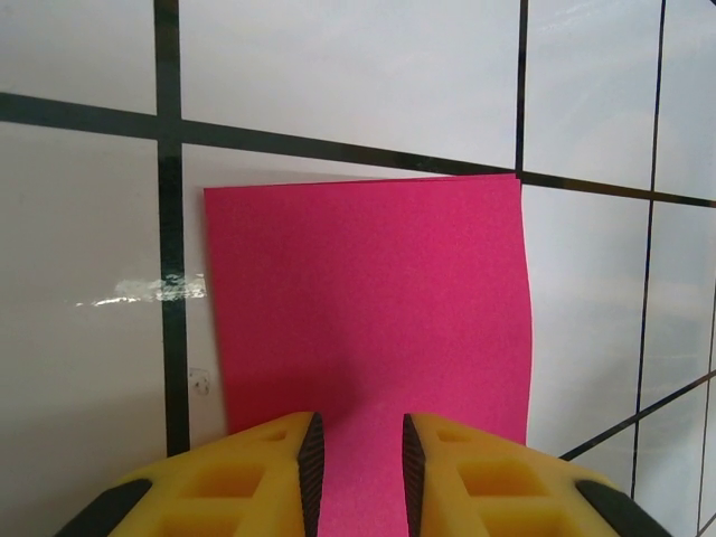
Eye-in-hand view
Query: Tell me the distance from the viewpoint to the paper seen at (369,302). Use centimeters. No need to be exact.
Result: The camera is 10 centimeters from the paper seen at (369,302).
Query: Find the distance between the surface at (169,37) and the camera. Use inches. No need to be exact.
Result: The depth is 3 inches.
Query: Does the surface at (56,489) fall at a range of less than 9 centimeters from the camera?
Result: yes
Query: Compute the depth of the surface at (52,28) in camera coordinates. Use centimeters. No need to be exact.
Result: I'd estimate 6 centimeters.
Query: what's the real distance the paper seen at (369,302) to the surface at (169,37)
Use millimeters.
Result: Around 64 millimeters, point to point.
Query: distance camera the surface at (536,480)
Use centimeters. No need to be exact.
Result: Roughly 7 centimeters.
